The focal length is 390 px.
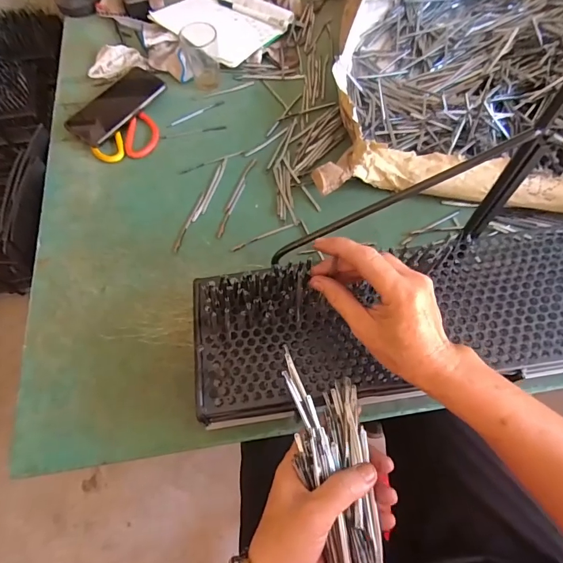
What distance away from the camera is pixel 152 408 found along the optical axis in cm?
45.0

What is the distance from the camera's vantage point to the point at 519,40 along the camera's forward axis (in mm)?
627

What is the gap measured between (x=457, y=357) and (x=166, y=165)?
49.0 cm

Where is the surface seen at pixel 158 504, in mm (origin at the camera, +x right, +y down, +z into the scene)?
(-306, 552, 975)

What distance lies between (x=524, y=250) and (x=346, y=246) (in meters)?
0.350

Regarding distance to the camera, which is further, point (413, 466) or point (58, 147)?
point (58, 147)

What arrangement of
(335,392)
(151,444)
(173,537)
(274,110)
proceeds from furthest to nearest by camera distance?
(173,537), (274,110), (151,444), (335,392)

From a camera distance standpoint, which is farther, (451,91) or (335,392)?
(451,91)

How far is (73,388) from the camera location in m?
0.459

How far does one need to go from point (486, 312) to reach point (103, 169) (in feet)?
1.894

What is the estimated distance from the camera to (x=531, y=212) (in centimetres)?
53.7

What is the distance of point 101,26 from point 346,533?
0.888m

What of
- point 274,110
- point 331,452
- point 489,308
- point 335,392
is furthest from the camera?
point 274,110

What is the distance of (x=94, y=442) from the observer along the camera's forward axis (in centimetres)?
43.0

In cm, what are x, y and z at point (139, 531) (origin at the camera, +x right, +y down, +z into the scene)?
(-34.4, 60.5, 95.6)

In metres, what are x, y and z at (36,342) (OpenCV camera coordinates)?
(-0.303, 0.076, 0.487)

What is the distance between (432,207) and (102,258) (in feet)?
1.512

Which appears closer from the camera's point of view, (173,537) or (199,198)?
(199,198)

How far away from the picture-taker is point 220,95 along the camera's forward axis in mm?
666

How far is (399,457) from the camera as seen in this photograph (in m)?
0.526

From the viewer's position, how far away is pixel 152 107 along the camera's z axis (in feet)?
2.140

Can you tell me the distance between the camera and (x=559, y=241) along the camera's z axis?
0.518m

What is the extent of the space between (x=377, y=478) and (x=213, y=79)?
64.2 centimetres
